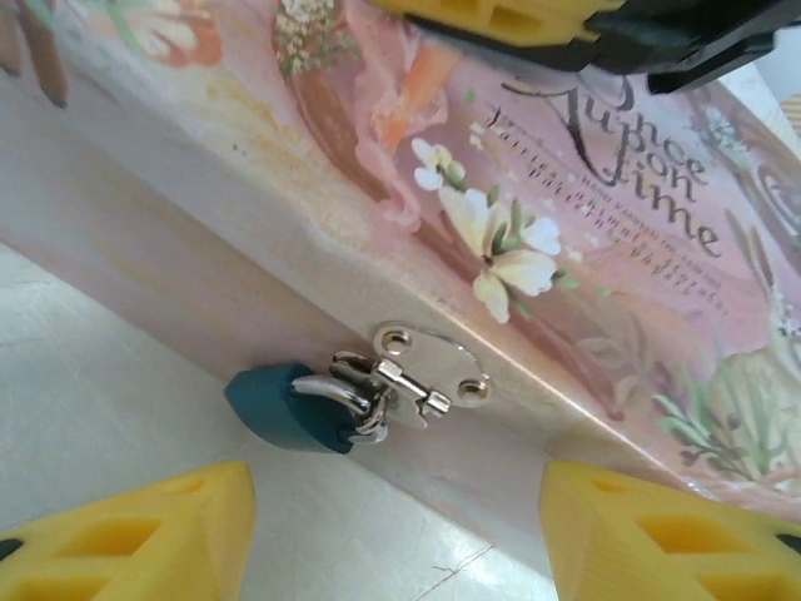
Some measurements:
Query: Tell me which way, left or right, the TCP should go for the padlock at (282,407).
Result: left
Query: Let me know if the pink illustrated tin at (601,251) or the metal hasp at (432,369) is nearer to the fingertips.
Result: the metal hasp
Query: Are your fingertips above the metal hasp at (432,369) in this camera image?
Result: no
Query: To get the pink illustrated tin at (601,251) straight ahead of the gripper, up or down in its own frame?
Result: up
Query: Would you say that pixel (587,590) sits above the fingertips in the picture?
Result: no
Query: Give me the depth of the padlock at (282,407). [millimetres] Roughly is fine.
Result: 104 millimeters
